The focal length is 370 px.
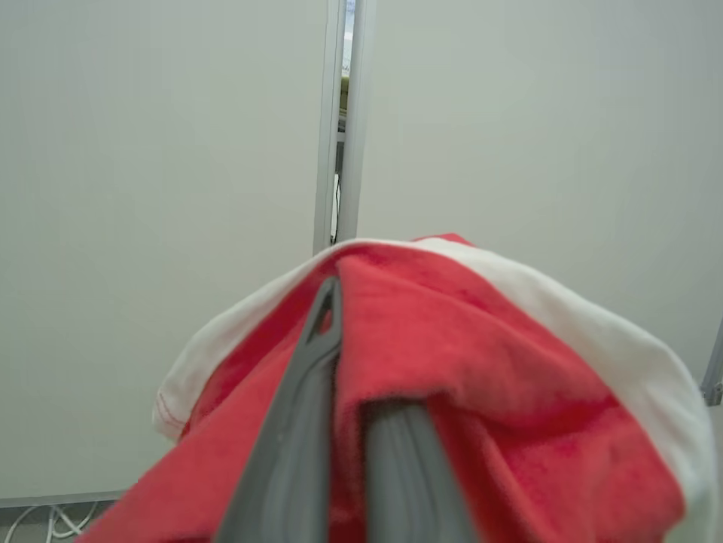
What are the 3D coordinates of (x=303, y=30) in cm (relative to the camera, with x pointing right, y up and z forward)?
(-9.1, 37.6, 56.5)

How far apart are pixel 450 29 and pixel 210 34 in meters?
0.39

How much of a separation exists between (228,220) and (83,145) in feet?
0.76

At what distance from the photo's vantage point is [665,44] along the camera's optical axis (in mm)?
724

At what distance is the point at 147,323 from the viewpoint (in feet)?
1.97

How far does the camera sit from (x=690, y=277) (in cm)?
89.8

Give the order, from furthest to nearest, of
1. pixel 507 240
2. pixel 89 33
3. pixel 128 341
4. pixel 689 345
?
pixel 689 345
pixel 507 240
pixel 128 341
pixel 89 33

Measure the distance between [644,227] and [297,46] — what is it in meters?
0.81

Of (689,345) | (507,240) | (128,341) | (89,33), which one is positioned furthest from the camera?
(689,345)

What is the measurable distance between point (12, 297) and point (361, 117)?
24.51 inches

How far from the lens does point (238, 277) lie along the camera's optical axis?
625mm

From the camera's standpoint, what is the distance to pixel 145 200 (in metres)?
0.56

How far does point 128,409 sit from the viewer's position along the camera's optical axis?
624 mm

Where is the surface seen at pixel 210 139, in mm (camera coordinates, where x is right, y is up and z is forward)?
(-237, 206, 565)

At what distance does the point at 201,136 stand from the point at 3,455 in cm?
63.8

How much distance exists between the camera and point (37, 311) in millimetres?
552

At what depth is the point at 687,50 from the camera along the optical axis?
29.13 inches

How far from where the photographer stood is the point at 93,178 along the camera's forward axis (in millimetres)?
535

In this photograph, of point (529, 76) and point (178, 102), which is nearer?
point (178, 102)

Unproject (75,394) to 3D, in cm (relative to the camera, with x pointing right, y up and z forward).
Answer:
(-48.2, -20.8, 59.5)

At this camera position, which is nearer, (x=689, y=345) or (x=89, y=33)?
(x=89, y=33)

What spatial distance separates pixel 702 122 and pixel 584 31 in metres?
0.38

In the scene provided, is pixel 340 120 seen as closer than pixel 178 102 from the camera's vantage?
No
